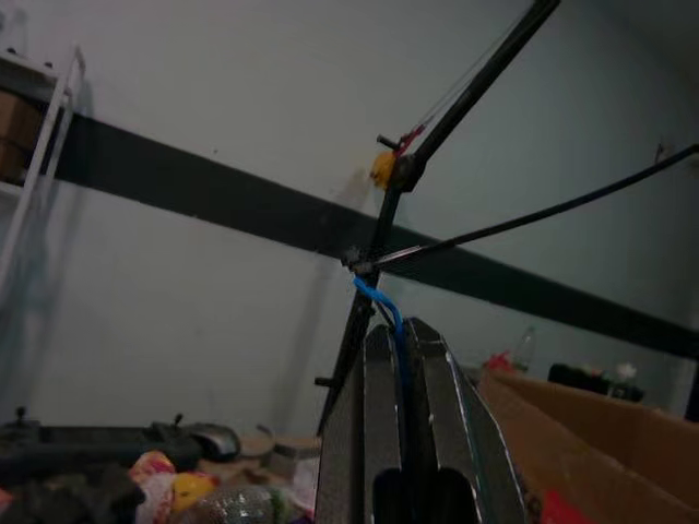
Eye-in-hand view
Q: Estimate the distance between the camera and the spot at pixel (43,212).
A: 114.1 cm
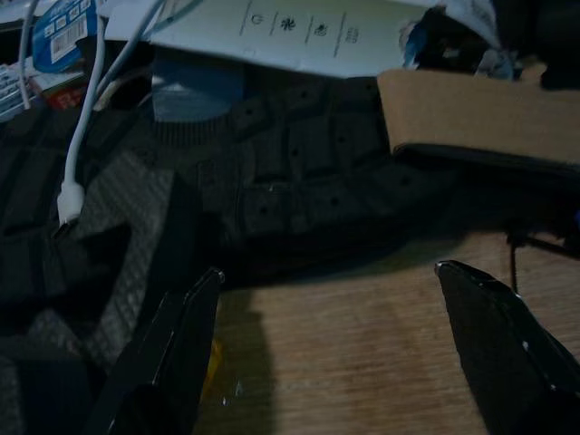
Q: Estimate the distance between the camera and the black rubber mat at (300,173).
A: 14.8 cm
